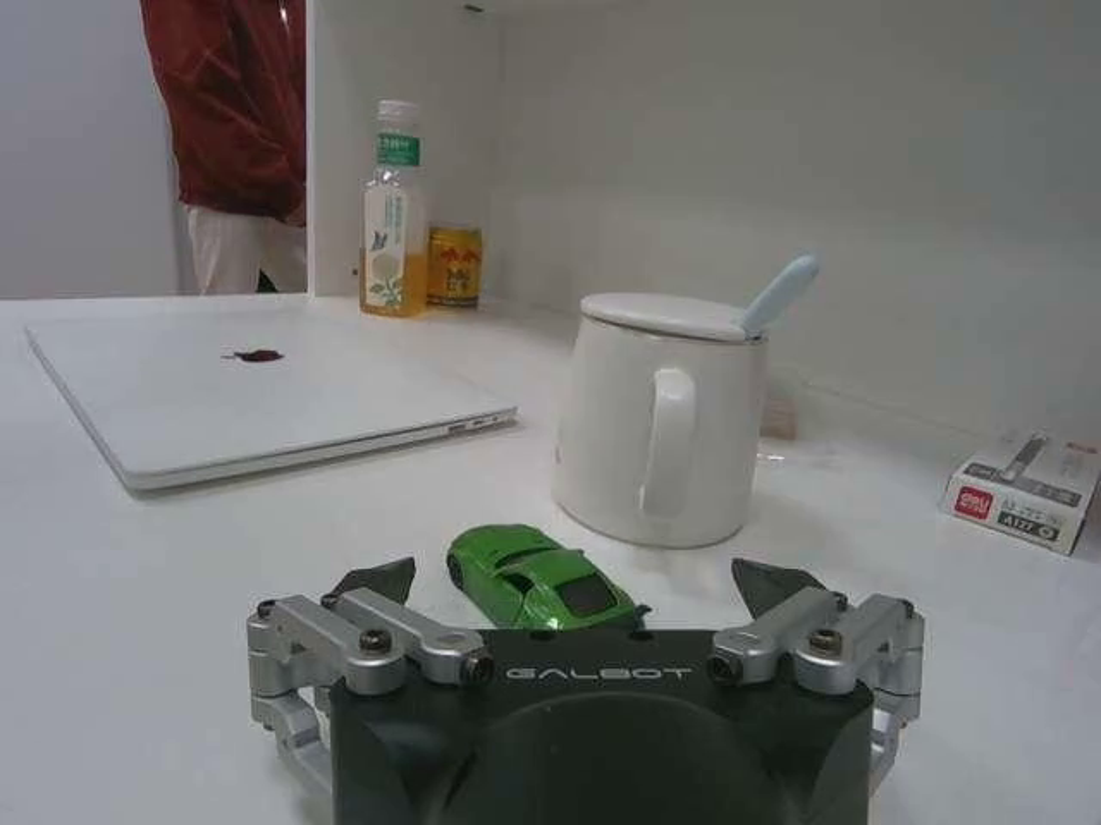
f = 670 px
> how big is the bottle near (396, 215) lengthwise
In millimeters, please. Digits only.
203
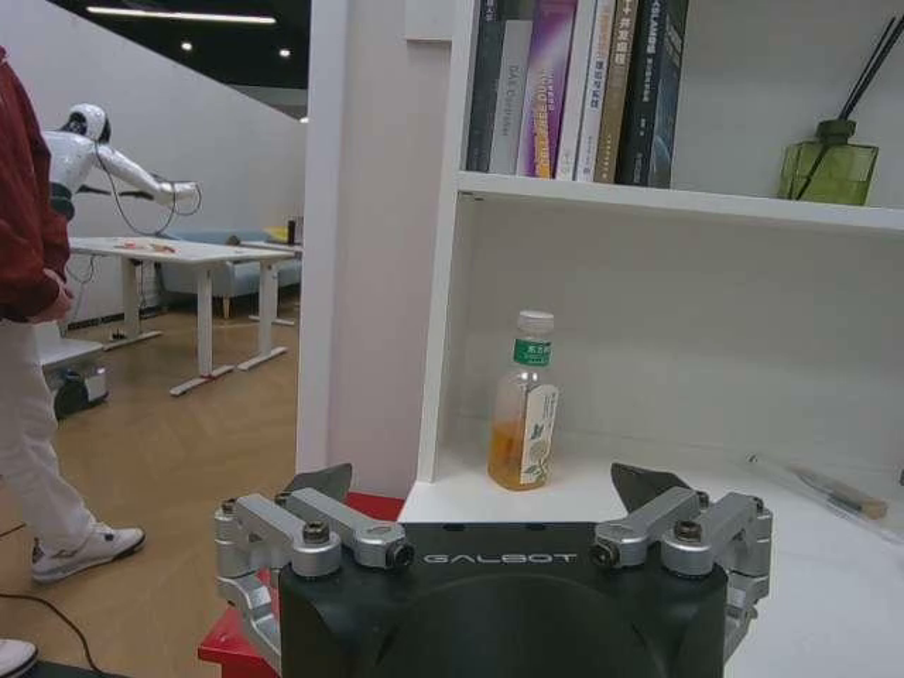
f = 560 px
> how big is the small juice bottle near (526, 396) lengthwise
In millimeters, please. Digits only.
203
